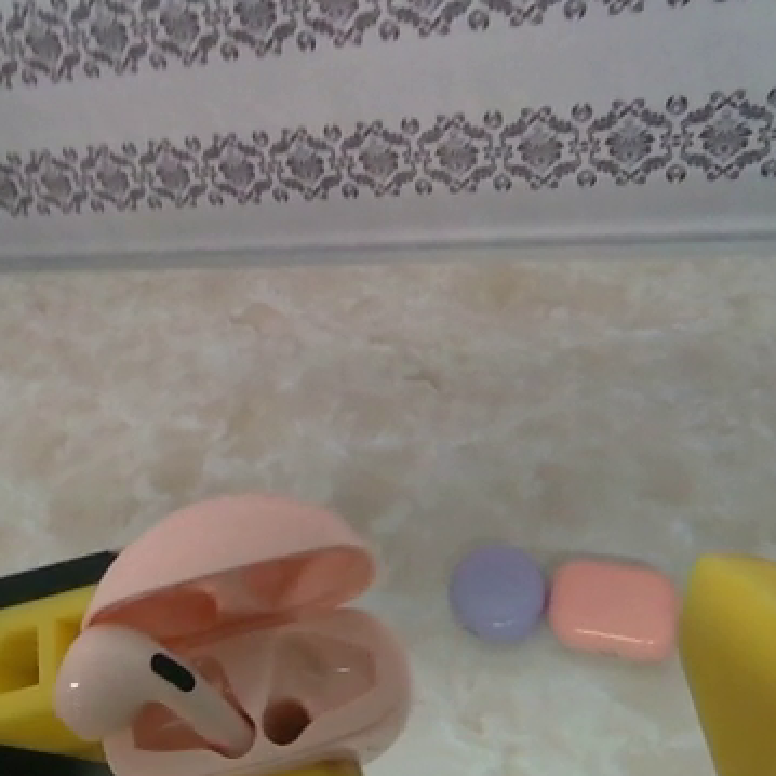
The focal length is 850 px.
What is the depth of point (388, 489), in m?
0.520
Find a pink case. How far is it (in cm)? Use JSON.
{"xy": [243, 582], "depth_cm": 13.0}
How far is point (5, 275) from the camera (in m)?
0.806
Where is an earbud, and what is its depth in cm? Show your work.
Position in the image: (117, 669)
Edge pixels: (56, 676), (226, 697)
Span in the image = sqrt((226 - 56)^2 + (697 - 676)^2) = 171 px
True span ≈ 2.6 cm
Depth = focal length * true span / span in the image = 850 * 2.6 / 171 = 12.9 cm
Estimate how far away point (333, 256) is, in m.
0.708
